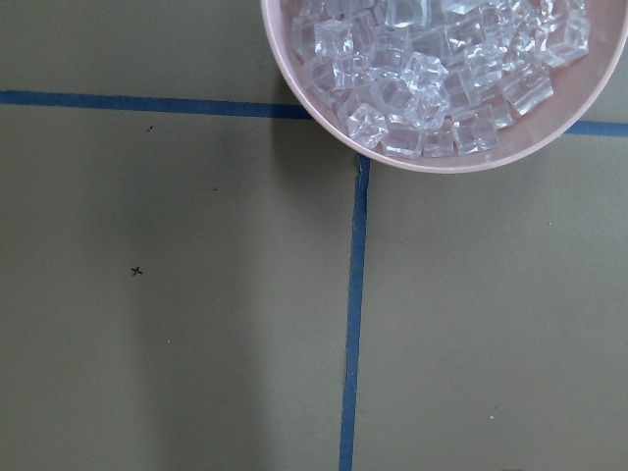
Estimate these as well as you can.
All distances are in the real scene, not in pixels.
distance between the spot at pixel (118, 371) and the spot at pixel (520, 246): 32.3 cm.
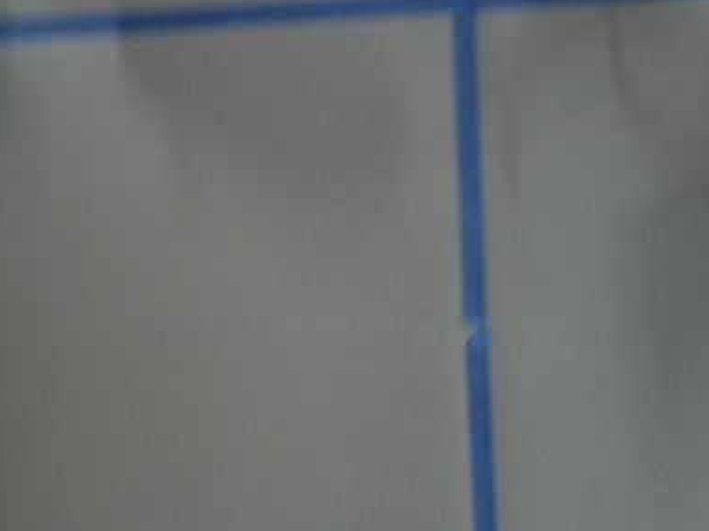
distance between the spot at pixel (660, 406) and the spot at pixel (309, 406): 14.6 cm.
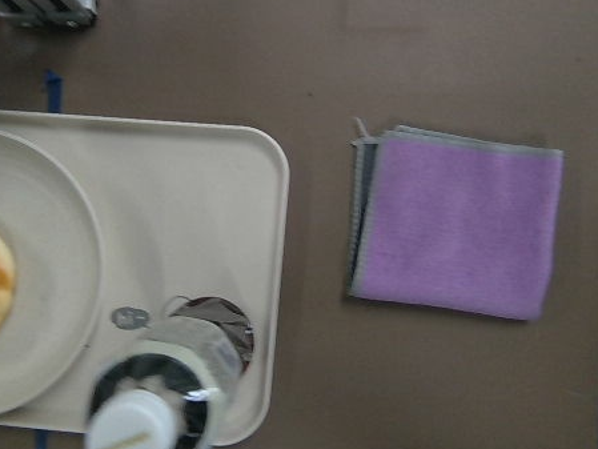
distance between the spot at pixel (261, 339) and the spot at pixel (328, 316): 4.9 cm.
